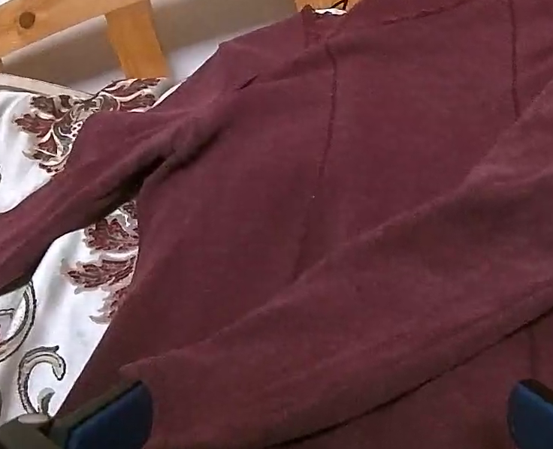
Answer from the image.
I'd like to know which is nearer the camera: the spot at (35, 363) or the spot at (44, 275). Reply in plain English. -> The spot at (35, 363) sits closer.
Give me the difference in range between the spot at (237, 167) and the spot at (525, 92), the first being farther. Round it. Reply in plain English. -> That's about 5 centimetres.
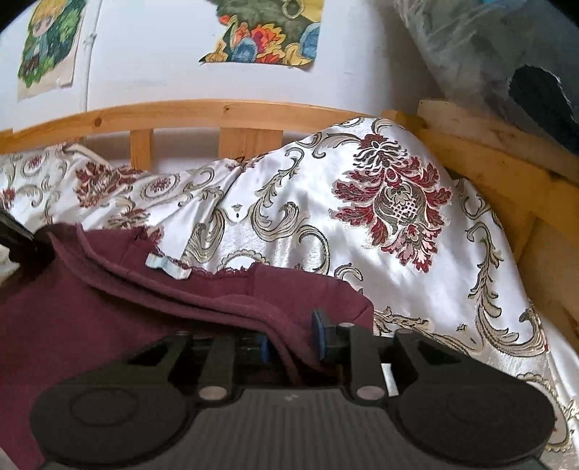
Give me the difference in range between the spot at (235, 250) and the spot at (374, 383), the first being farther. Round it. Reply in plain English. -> That's about 23 centimetres.
